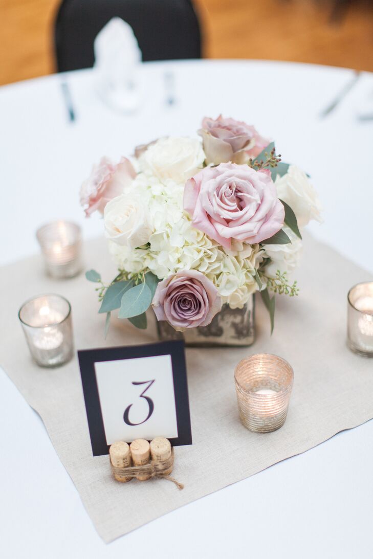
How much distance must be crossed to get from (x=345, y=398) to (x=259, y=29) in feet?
12.1

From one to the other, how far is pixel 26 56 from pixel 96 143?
267 cm

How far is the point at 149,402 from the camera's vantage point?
2.65ft

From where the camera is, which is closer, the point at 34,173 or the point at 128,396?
the point at 128,396

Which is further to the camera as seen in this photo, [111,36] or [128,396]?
[111,36]

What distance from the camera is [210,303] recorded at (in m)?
0.87

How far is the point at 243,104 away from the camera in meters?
1.72

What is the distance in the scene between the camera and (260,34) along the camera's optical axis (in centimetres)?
404

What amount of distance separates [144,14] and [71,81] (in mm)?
368

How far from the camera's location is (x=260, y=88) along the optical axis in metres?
1.77

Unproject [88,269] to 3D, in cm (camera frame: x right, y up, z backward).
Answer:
(-21, 2, -127)

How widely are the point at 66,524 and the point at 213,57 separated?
11.6 feet

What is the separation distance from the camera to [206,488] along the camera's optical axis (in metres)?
0.81

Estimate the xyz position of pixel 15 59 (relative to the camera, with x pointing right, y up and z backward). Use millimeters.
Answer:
(-1104, 1422, -3895)

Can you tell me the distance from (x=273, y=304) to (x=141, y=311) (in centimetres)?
25

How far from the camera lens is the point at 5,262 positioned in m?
1.31

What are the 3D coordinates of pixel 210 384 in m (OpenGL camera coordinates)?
(0.04, -0.17, -0.98)

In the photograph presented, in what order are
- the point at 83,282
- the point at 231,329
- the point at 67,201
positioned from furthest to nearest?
the point at 67,201, the point at 83,282, the point at 231,329

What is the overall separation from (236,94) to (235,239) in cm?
100

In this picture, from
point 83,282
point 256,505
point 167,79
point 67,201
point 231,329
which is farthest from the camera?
point 167,79

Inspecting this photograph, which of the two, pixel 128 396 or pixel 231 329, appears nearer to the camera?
pixel 128 396

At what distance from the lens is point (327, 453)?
2.81 ft

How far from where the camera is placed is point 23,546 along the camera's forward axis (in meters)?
0.75
